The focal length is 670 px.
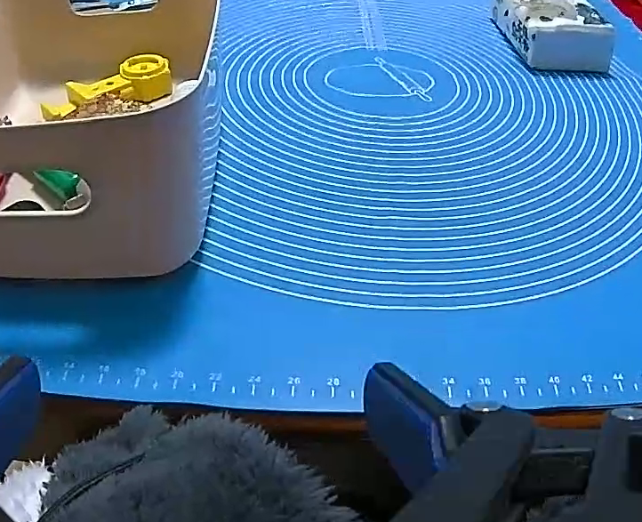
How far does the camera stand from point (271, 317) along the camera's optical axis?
0.37m

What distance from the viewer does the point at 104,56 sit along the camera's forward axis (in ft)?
1.82

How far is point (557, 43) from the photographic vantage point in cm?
58.8

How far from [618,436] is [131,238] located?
0.30m

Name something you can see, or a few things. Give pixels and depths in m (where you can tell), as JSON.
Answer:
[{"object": "fuzzy grey garment", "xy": [205, 477]}, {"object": "blue mat", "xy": [382, 201], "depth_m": 0.449}, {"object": "tissue box", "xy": [552, 31], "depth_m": 0.580}, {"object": "beige basket", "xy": [44, 201]}]

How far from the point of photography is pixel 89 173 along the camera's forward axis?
1.022 feet

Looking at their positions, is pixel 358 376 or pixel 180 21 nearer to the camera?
pixel 358 376

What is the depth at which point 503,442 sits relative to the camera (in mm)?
94

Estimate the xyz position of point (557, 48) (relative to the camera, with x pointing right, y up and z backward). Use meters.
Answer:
(0.235, 0.198, -0.591)

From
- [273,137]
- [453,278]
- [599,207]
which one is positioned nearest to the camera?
[453,278]

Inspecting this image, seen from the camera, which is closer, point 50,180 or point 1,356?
point 1,356

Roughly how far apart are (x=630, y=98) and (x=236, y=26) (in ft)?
1.35

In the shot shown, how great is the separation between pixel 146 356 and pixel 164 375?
1.7 cm

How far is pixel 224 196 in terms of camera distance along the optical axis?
0.45 meters

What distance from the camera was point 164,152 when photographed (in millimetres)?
317

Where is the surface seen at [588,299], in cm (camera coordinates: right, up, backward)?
(16.5, -2.5, -38.5)

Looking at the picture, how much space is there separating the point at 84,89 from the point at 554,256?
1.257ft

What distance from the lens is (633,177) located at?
0.48 m
